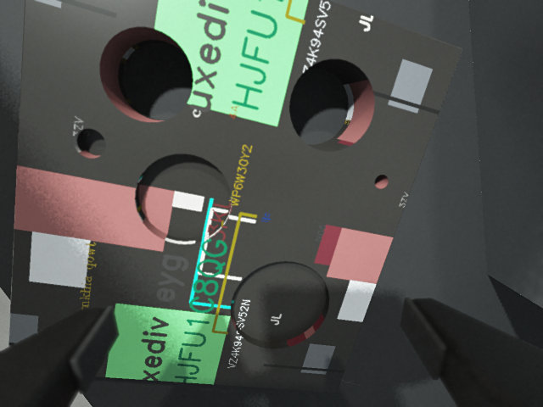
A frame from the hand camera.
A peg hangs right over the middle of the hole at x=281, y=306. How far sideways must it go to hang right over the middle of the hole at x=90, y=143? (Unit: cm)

approx. 10cm

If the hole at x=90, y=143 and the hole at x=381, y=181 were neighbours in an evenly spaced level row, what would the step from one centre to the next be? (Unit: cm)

approx. 12cm

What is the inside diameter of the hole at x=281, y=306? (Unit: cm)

approx. 5cm

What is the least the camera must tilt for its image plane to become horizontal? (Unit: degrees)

approx. 19°

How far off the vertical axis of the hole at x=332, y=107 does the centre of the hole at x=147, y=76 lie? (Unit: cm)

approx. 7cm

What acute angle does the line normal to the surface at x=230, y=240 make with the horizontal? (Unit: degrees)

approx. 90°

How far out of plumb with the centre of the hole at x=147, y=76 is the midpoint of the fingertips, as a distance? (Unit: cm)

approx. 6cm

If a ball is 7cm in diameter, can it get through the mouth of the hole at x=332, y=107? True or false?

false

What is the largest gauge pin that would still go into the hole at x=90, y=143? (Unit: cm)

approx. 1cm

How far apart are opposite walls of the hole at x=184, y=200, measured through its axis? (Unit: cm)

approx. 4cm

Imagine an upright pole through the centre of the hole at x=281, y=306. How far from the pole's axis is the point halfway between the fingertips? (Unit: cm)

approx. 5cm

